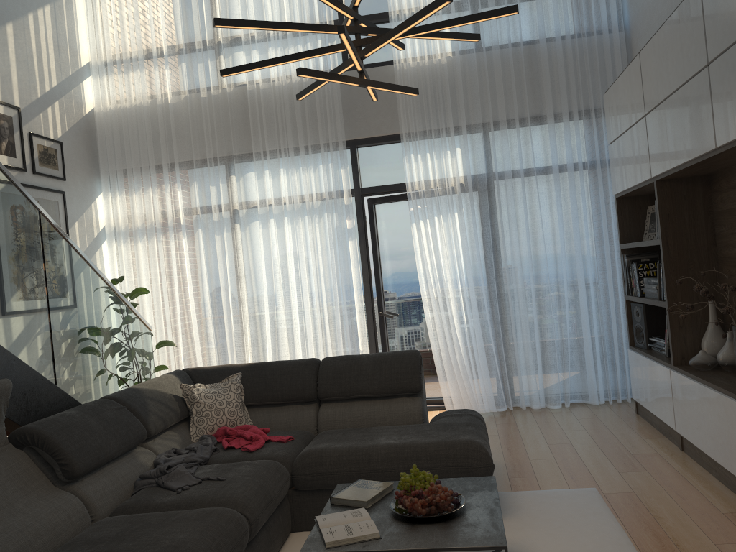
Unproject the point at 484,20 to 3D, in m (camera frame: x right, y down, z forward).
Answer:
(0.42, -0.92, 2.29)

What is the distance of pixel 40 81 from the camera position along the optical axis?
5.24 meters

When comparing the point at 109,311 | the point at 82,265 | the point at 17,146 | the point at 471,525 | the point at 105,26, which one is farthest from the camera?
the point at 105,26

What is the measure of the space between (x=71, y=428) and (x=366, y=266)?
3300mm

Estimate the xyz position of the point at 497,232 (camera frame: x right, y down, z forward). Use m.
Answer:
(1.10, -0.37, 5.41)

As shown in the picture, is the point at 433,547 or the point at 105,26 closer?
the point at 433,547

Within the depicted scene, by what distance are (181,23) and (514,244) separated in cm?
354

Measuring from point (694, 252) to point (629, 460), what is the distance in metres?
1.32

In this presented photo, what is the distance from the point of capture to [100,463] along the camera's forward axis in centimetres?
284

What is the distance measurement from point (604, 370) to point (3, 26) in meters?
5.50

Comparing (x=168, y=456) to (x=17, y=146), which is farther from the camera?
(x=17, y=146)

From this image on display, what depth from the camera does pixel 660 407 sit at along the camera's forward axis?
4217 mm

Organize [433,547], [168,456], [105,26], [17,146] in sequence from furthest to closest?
1. [105,26]
2. [17,146]
3. [168,456]
4. [433,547]

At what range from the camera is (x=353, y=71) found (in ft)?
18.7

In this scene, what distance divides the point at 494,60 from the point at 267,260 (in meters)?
2.59

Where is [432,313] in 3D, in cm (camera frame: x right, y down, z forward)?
(54, 31, 532)

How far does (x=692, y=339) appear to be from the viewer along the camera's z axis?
3.90 m

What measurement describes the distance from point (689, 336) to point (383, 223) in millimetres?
2899

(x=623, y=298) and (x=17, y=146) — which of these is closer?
(x=17, y=146)

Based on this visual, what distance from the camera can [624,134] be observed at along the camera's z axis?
4441mm

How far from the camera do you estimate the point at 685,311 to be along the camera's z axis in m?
3.90

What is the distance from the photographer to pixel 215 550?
7.29 ft

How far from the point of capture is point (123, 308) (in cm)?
398
